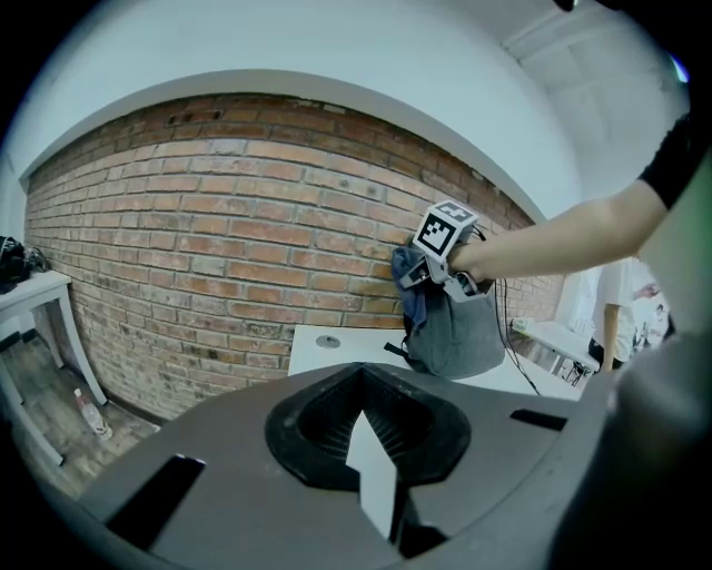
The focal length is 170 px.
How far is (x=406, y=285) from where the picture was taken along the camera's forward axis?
1.146 feet

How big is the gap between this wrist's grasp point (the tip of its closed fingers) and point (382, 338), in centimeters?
41.5

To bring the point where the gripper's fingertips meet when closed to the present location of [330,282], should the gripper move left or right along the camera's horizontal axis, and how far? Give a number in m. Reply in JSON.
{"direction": "left", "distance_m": 0.091}

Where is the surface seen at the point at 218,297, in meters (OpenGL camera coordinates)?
(-0.408, -0.043, -0.401)

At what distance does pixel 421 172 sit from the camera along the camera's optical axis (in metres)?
0.486

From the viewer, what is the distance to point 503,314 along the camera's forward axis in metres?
0.789

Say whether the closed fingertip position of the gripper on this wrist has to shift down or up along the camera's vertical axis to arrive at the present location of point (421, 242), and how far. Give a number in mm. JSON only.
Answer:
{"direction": "up", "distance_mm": 120}

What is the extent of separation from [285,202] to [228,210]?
0.161 meters

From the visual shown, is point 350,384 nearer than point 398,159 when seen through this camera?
Yes

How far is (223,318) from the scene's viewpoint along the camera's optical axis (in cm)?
41.5

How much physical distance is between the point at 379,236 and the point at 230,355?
0.615m

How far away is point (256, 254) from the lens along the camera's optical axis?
411 millimetres

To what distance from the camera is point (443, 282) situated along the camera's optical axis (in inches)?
10.46

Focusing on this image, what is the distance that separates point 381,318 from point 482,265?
38.5 cm

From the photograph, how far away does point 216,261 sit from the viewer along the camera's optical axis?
0.381 metres

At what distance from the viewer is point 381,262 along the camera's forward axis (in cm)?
51.6

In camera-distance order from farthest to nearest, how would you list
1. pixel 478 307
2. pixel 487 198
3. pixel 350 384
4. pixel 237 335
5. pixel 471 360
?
pixel 487 198
pixel 237 335
pixel 478 307
pixel 471 360
pixel 350 384

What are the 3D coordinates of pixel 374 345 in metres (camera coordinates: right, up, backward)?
(0.042, -0.177, -0.454)

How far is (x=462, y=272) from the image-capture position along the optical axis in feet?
0.810

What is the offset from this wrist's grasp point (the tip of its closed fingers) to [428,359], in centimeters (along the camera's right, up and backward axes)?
(13.4, -10.2, -20.1)

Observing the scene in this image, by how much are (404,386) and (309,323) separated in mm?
459

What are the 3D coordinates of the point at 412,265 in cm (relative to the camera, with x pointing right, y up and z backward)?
(11.6, 3.9, -35.9)

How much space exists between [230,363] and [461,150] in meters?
1.045

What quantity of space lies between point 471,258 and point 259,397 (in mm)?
290

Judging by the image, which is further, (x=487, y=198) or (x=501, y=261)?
(x=487, y=198)

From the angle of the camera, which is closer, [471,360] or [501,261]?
[501,261]

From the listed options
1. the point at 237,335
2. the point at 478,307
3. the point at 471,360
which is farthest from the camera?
the point at 237,335
